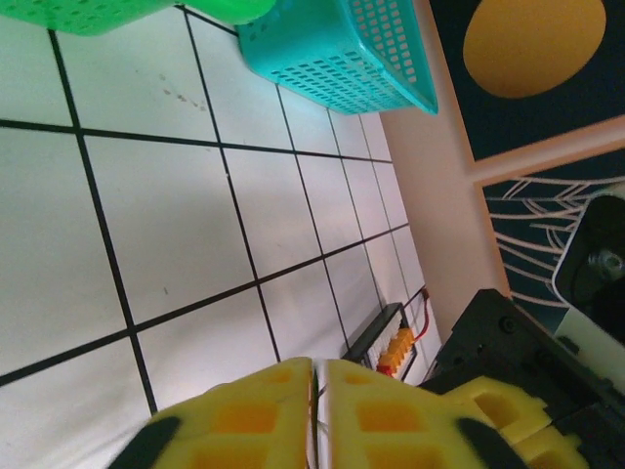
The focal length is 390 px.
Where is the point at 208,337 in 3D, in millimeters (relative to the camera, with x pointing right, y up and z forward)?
(-59, -58, 224)

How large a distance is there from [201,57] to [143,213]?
13.6 centimetres

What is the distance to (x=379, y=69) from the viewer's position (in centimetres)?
28.5

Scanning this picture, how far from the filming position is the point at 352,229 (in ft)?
1.395

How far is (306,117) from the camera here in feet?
1.292

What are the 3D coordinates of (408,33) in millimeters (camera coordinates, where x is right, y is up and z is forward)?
(117, 241, 456)

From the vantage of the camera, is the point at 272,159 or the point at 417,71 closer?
the point at 272,159

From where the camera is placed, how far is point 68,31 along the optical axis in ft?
0.608

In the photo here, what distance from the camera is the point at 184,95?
0.252 metres

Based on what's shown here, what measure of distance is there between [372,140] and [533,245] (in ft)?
0.983

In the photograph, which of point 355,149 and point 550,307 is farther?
point 550,307

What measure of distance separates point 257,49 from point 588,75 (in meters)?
0.495

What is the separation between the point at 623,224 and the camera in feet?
0.318

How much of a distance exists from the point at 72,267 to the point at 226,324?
0.096 meters

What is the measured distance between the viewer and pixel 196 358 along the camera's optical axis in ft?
0.702

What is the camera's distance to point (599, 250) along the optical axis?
0.344ft

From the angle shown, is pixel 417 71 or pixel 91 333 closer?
pixel 91 333
